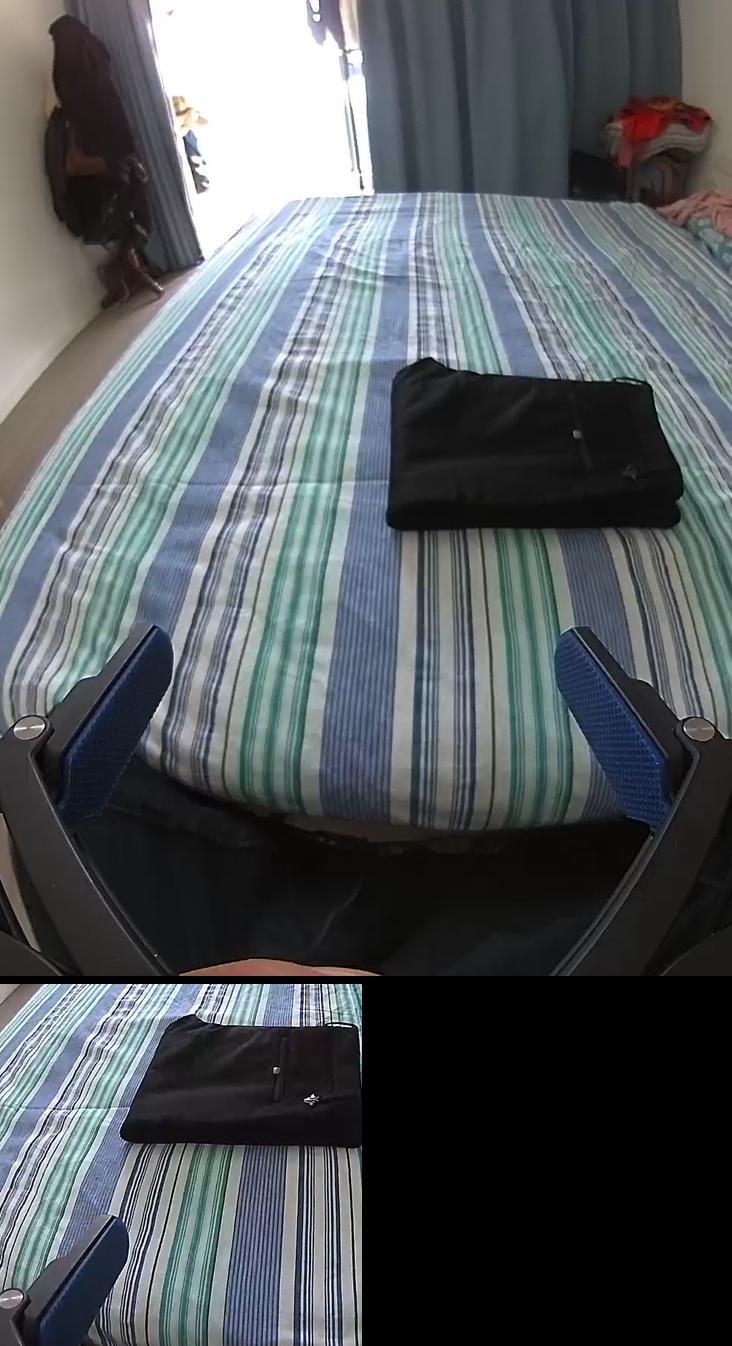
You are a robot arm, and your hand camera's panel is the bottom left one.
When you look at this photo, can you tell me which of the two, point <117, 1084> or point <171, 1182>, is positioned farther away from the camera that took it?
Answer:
Point <117, 1084>.
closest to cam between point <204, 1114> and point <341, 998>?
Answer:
Point <204, 1114>.
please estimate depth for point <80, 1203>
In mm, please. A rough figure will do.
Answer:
470 millimetres.
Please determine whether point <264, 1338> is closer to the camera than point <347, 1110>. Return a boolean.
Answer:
True
